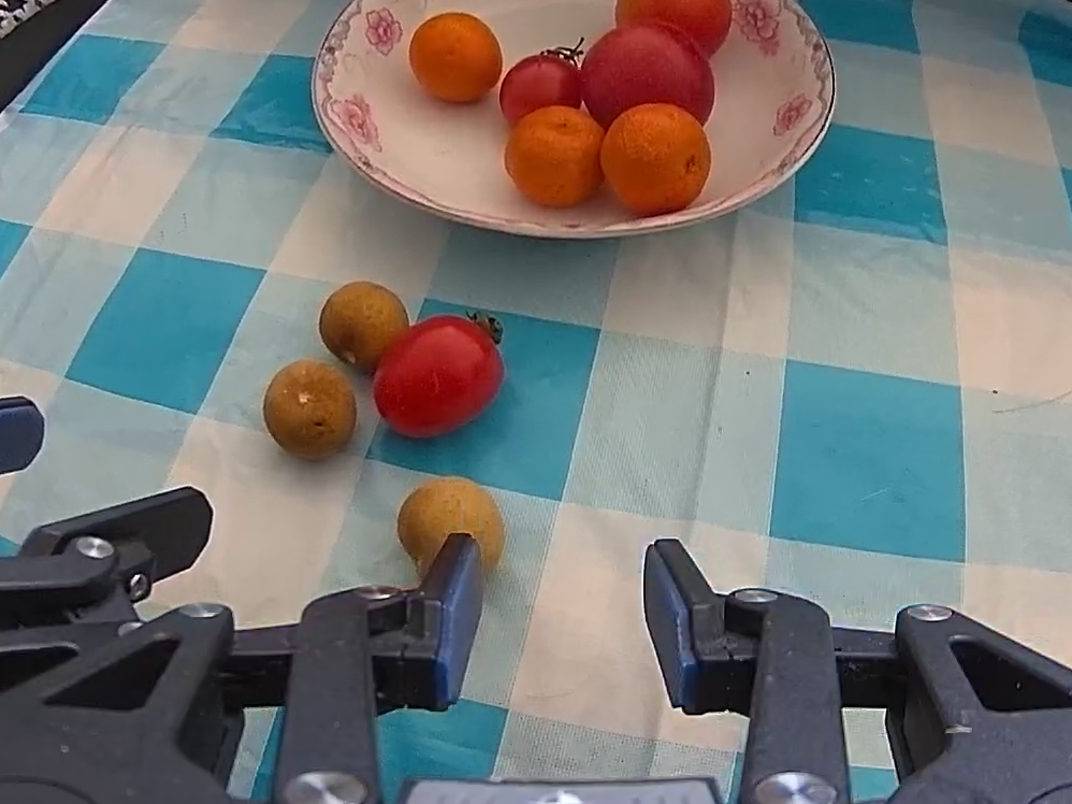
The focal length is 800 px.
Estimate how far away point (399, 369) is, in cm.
21.0
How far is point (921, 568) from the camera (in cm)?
19.4
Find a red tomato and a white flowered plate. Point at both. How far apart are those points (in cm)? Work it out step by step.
Red tomato: pixel (437, 373), depth ≈ 20.8 cm
White flowered plate: pixel (391, 128), depth ≈ 27.3 cm
Offset across the image ≈ 9.2 cm
Depth offset = 27.3 − 20.8 = 6.5 cm
Distance = √(offset across the image² + depth offset²) = √(9.2² + 6.5²) = 11.3 cm
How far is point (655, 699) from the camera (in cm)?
18.1
